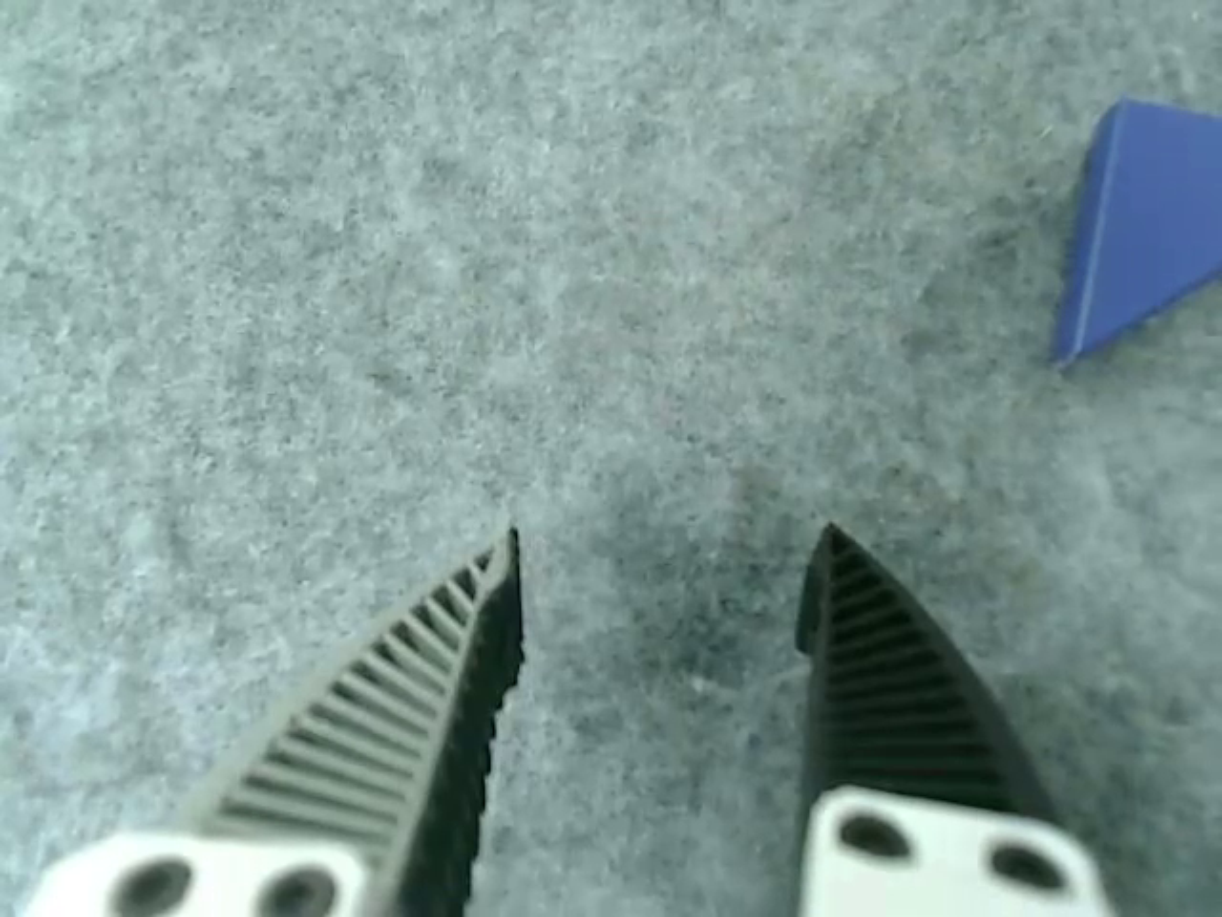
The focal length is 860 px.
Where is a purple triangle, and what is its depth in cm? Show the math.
Location: (1146, 218)
Opposite edges: (1133, 325), (1170, 106)
Size in the image = sqrt((1170 - 1133)^2 + (325 - 106)^2) = 222 px
Real size: about 4.0 cm
Depth = focal length * real size / size in the image = 860 * 4.0 / 222 = 15.5 cm
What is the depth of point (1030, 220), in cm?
15.7
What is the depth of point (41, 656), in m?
0.162
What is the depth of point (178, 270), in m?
0.175
